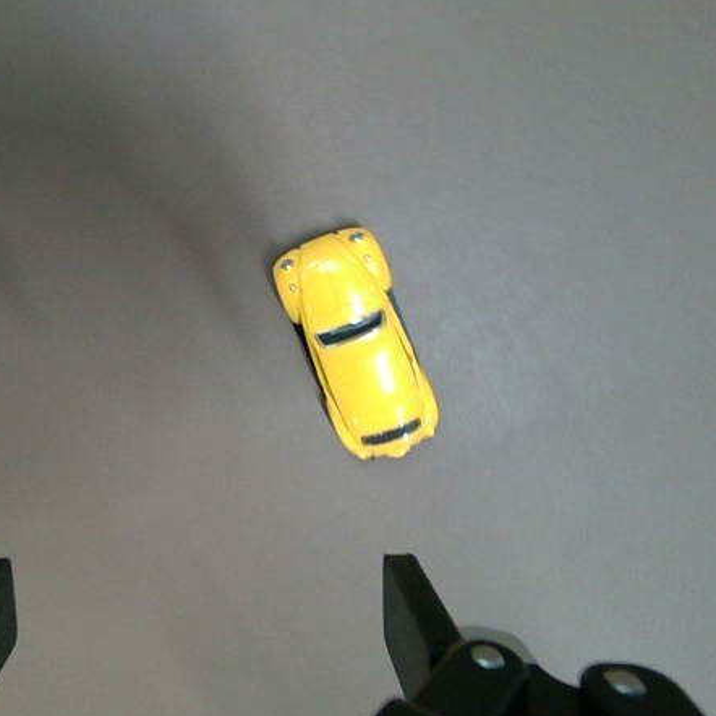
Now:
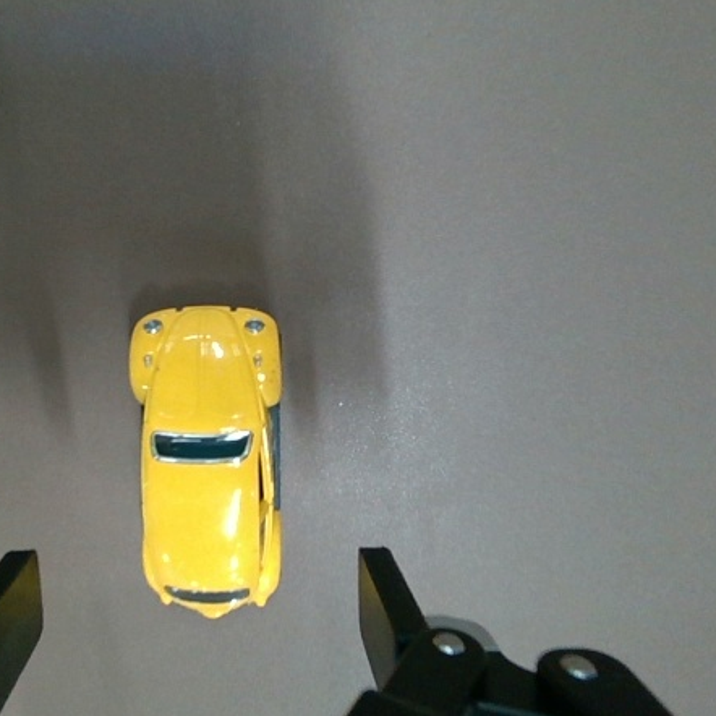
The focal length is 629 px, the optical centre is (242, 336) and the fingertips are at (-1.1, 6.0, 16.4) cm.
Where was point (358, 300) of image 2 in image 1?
[420, 193]
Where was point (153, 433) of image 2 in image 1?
[314, 334]
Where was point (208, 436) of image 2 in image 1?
[352, 323]
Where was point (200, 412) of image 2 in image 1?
[341, 309]
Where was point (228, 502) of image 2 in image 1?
[381, 362]
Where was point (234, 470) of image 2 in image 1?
[378, 338]
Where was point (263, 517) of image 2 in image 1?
[410, 363]
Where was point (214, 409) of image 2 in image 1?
[350, 303]
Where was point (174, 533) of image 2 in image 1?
[353, 398]
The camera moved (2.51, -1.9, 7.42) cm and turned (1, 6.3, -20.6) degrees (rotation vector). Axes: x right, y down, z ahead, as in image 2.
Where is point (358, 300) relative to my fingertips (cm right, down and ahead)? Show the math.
In image 1: (420, 193)
Lens distortion: small
With the camera's turn undone = (420, 193) rotated by (-1, -6.3, 20.6) degrees = (384, 265)
Parallax in y = 265 - 300 = -35 px
Pixels from centre = 265 - 336 = -71 px
Depth = (focal length × move down - pixels from centre × move ahead) / parallax = (629 × (-1.9) - (-71) × 7.42) / (-35) = (-1195.1 - (-526.82)) / (-35) = -668.28 / (-35) = 19.1 cm
Right of the camera = (x - centre x) × depth / focal length = (358 - 242) × 19.1 / 629 = 3.5 cm
Down from the camera = (y - centre y) × depth / focal length = (300 - 336) × 19.1 / 629 = -1.1 cm
Offset = (right, down, depth) - fingertips = (3.5, -1.1, 19.1) - (-1.1, 6.0, 16.4) = (4.6, -7.1, 2.7) cm
If I closed now, would that point be between the fingertips? no
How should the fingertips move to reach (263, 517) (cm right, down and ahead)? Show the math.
In image 1: (410, 363)
Lens distortion: small
With the camera's turn undone = (410, 363) rotated by (-1, -6.3, 20.6) degrees = (318, 417)
Parallax in y = 417 - 517 = -100 px
Pixels from centre = 417 - 336 = 81 px
Depth = (focal length × move down - pixels from centre × move ahead) / parallax = (629 × (-1.9) - 81 × 7.42) / (-100) = (-1195.1 - 601.02) / (-100) = -1796.12 / (-100) = 18.0 cm
Right of the camera = (x - centre x) × depth / focal length = (263 - 242) × 18.0 / 629 = 0.6 cm
Down from the camera = (y - centre y) × depth / focal length = (517 - 336) × 18.0 / 629 = 5.2 cm
Offset = (right, down, depth) - fingertips = (0.6, 5.2, 18.0) - (-1.1, 6.0, 16.4) = (1.7, -0.8, 1.6) cm
If I closed now, would that point be between the fingertips? no
